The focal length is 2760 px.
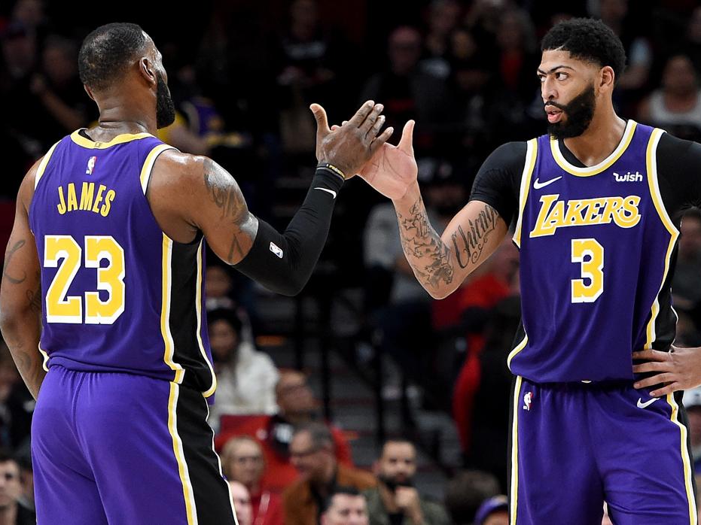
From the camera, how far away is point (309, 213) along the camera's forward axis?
32.8ft

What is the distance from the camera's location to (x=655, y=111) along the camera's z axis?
2713 centimetres

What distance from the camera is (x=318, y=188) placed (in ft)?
33.4

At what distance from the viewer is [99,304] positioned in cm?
933

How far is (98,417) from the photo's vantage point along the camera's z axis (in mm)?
9198

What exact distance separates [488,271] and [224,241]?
48.3ft

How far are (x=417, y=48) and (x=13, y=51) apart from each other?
4317 millimetres

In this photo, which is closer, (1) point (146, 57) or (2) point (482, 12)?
(1) point (146, 57)

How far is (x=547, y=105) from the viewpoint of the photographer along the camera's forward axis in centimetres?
1046

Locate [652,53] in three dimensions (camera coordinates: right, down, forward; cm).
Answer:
(341, -236, 3118)

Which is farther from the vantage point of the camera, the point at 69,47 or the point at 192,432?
the point at 69,47

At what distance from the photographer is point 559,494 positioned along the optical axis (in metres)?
9.93

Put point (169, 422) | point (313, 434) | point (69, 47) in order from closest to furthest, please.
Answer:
1. point (169, 422)
2. point (313, 434)
3. point (69, 47)

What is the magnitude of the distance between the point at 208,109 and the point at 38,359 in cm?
1480

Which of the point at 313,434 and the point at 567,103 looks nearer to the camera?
the point at 567,103

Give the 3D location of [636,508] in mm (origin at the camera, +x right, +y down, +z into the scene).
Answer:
(1006, 865, 9704)

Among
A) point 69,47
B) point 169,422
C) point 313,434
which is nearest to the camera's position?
point 169,422

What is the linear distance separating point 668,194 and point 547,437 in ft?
3.26

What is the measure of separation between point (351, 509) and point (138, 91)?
8046 mm

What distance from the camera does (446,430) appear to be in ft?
82.9

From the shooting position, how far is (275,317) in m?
27.2

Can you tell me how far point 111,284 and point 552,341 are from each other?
1.73 m

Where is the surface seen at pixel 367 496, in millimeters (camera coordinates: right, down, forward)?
(113, 1591, 18802)
